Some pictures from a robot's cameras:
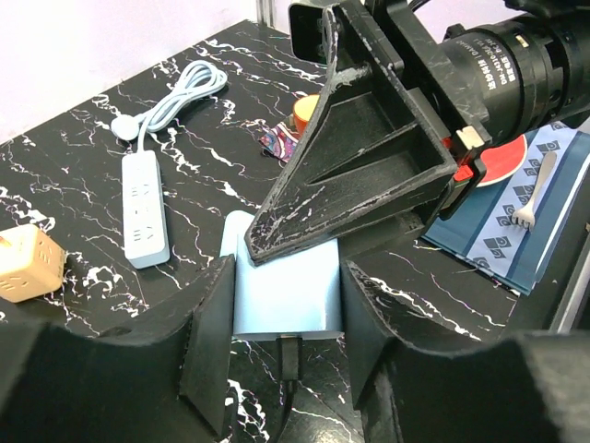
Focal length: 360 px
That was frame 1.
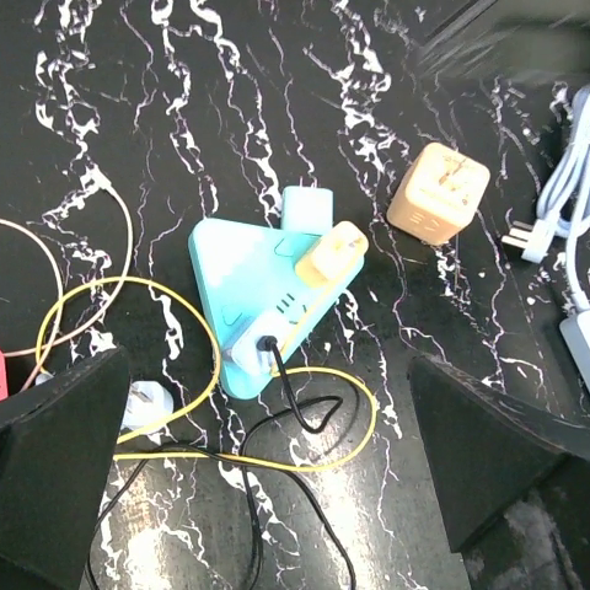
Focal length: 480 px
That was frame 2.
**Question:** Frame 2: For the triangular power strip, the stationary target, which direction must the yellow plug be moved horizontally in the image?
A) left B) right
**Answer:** A)

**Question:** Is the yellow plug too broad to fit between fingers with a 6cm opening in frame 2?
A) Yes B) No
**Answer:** B)

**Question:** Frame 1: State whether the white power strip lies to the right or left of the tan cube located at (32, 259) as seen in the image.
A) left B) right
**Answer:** B)

